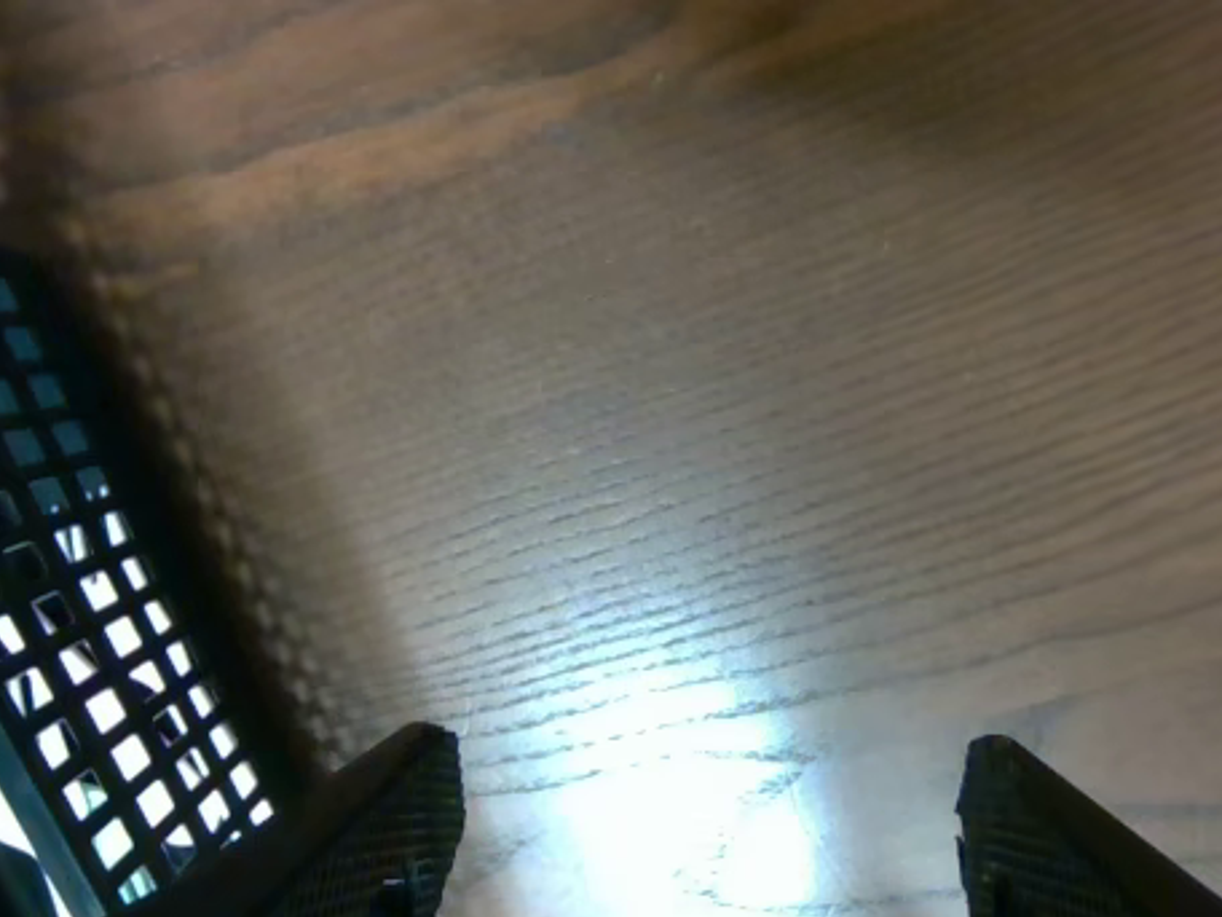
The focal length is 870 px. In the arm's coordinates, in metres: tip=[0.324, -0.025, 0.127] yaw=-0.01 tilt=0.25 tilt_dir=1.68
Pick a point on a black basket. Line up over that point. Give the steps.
Black basket: pixel (49, 577)
Going straight down, the gripper lands at: (724, 516)
Gap right in the image ≈ -0.148 m
Gap up in the image ≈ -0.004 m
Image right, in the arm's axes = (cos(yaw), sin(yaw)) = (cos(-0.01), sin(-0.01)) = (1.000, -0.010)
Image up, in the arm's axes = (-sin(yaw), cos(yaw)) = (0.010, 1.000)
Move = gap right · image right + gap up · image up = -0.148 · (1.000, -0.010) + (-0.004) · (0.010, 1.000) = (-0.148, -0.003) m
New position = tip + move = (0.324, -0.025) + (-0.148, -0.003) = (0.176, -0.028) m
Distance to move = √((-0.148)² + (-0.003)²) = 0.148 m
Lined up already (within 0.02 m)? 0.148 ≥ 0.02, so no
